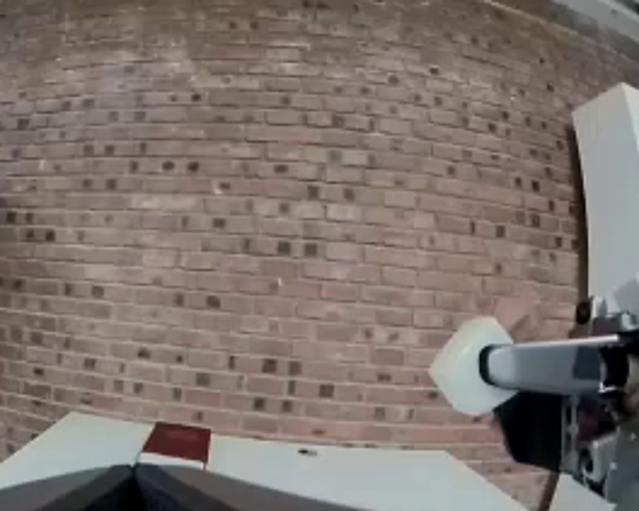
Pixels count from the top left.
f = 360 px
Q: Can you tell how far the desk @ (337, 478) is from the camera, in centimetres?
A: The desk @ (337, 478) sits about 91.1 centimetres away.
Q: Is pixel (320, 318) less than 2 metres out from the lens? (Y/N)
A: Y.
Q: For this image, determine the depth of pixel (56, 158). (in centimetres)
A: Close to 99.0 centimetres.
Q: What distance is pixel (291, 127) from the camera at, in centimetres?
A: I'd say 121.8 centimetres.
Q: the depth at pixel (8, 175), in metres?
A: Its depth is about 0.932 metres.
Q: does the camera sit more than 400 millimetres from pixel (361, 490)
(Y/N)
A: Y.
